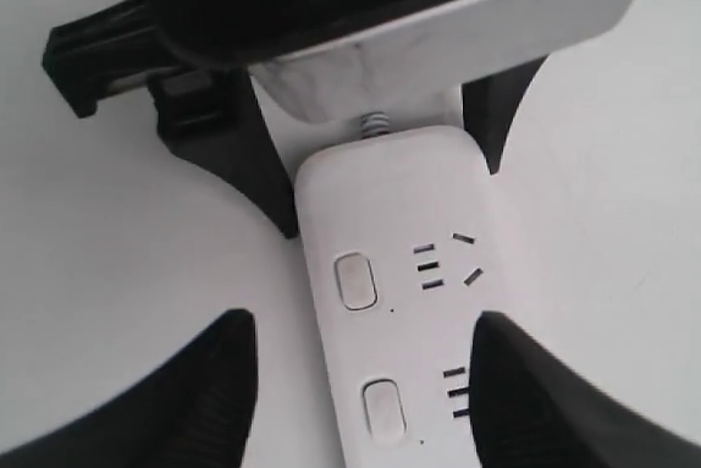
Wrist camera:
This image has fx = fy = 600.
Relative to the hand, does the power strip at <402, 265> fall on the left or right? Right.
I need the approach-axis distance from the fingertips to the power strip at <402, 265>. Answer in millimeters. Approximately 83 millimeters.
